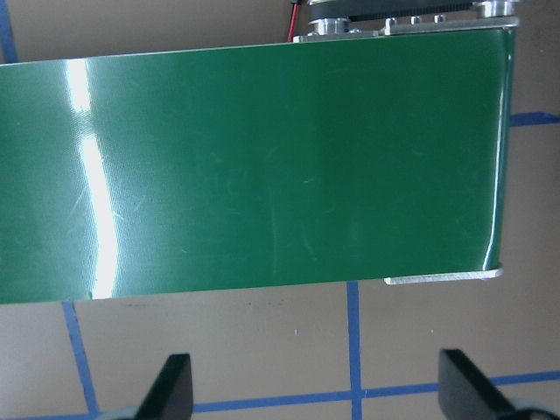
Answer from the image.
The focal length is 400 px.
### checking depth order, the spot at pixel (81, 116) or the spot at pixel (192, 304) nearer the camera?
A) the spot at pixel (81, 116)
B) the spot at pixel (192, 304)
A) the spot at pixel (81, 116)

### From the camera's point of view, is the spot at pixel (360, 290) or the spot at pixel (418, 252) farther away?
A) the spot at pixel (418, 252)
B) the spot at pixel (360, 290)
B) the spot at pixel (360, 290)

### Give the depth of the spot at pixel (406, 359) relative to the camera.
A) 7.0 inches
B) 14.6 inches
B) 14.6 inches

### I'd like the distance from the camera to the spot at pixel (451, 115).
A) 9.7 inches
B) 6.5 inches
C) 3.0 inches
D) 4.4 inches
A) 9.7 inches

